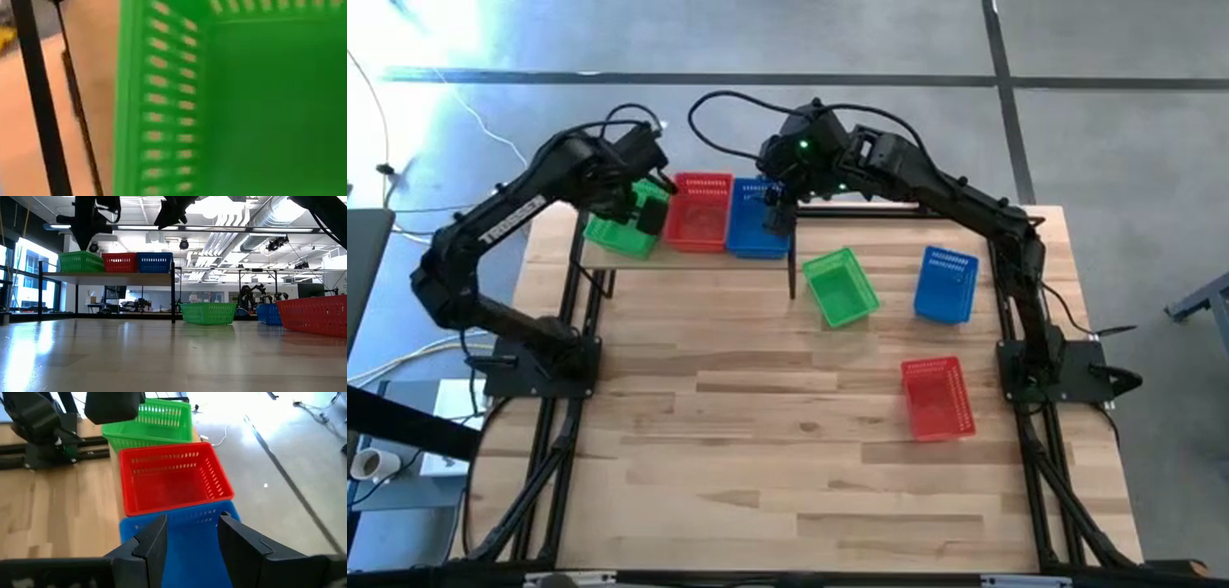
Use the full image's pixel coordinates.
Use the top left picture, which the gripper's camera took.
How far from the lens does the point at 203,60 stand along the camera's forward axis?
213mm

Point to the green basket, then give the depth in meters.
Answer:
(305, 109), 0.195 meters

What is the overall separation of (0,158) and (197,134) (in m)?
0.283

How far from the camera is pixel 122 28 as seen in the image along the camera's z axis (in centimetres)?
17.1

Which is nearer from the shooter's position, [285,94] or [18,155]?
[285,94]

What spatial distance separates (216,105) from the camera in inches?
8.27

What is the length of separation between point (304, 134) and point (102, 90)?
0.106 meters

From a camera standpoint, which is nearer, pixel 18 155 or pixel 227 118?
pixel 227 118

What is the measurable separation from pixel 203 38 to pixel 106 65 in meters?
0.054

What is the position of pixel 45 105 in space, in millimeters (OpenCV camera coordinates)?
(-58, 4, 200)

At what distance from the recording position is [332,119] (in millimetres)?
190

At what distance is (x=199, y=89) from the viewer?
211 mm

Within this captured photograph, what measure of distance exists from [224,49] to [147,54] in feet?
0.168

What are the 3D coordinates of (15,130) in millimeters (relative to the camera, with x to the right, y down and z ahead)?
(-151, 32, 420)

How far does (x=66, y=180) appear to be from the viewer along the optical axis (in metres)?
0.195

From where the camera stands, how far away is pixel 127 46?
0.169m

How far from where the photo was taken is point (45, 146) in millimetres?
197
